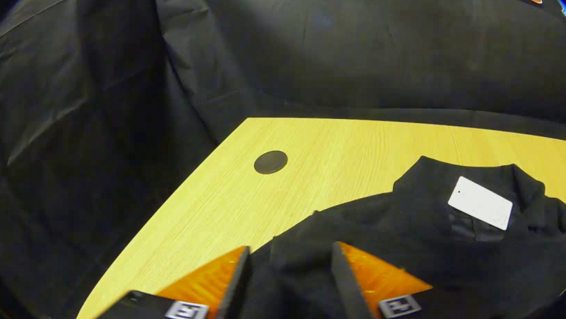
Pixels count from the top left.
What is the Euclidean distance between point (427, 297) and point (271, 177)?
[A] 0.48 m [B] 0.12 m [C] 0.24 m
Answer: C
Is point (344, 186) farther from the camera than point (427, 297), or is it the other way around?
[A] point (344, 186) [B] point (427, 297)
Answer: A
Distance of point (213, 43) from the lens?
[A] 0.34 m [B] 0.52 m
Answer: B
